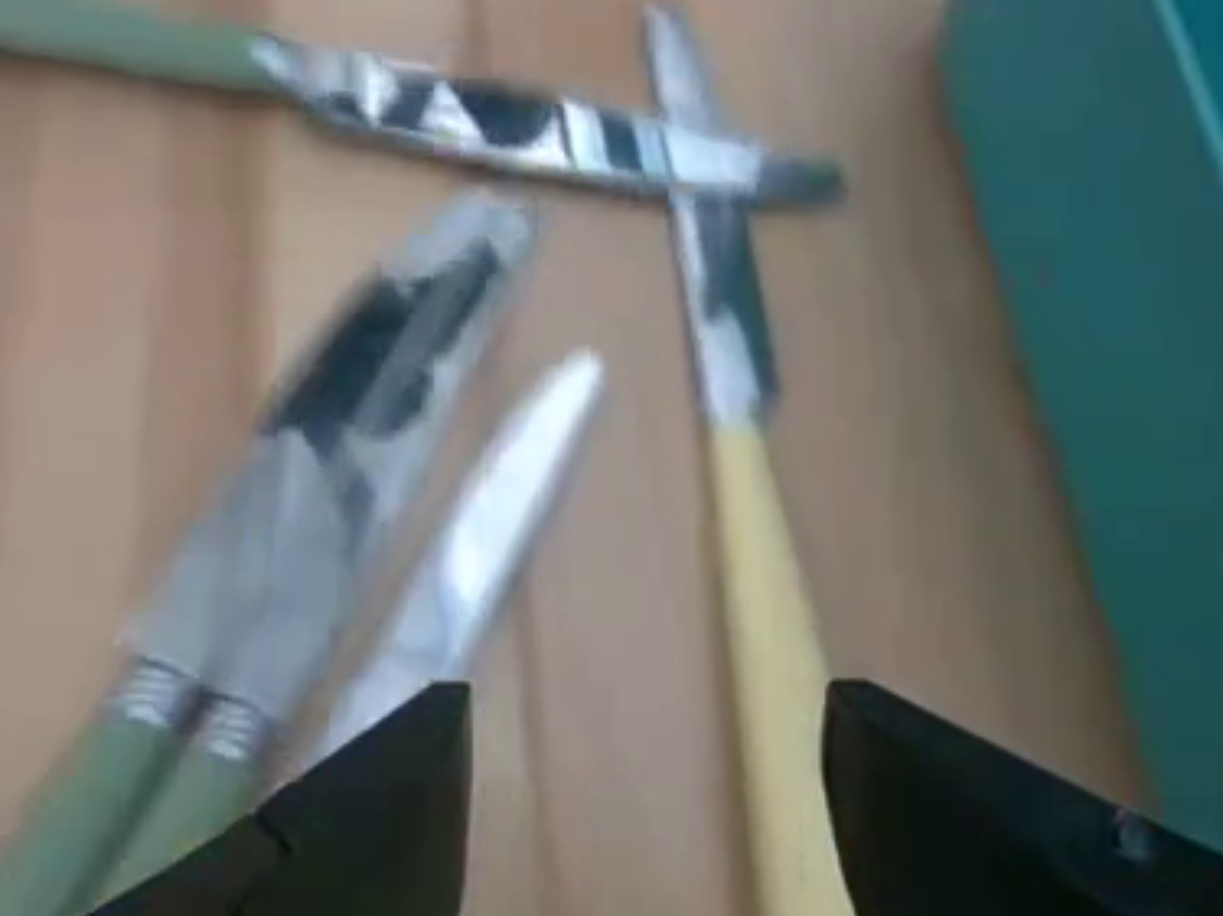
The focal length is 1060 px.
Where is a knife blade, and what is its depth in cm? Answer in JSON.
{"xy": [468, 565], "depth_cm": 18.7}
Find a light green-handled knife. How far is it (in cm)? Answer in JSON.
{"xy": [194, 50], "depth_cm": 21.7}
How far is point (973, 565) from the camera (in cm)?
19.9
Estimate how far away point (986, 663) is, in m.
0.194
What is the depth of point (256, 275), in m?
0.203
